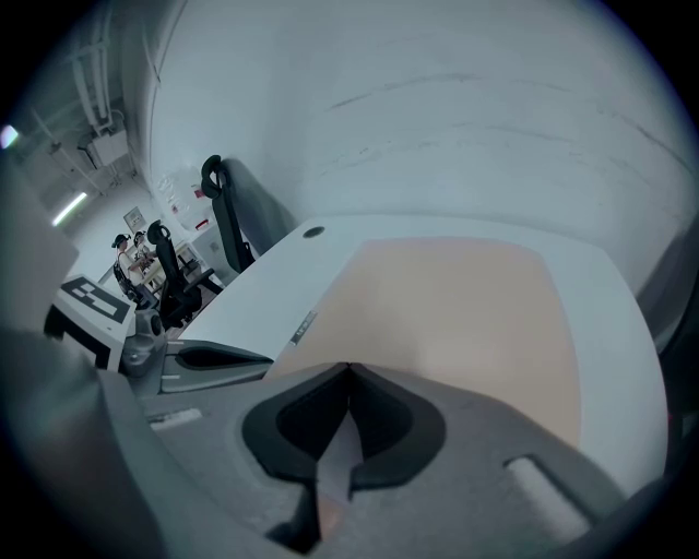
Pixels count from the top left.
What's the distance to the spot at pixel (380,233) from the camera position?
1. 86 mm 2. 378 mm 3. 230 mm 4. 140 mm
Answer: 2
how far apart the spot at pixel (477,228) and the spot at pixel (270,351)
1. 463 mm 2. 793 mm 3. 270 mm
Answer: 1
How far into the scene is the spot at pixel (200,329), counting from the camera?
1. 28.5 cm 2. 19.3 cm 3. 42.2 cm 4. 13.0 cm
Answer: 1
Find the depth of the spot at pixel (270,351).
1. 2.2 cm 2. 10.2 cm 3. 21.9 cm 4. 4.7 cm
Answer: 3
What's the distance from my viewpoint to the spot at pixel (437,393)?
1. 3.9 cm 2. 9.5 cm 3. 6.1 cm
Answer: 3
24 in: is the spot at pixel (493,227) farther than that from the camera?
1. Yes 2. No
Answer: 2
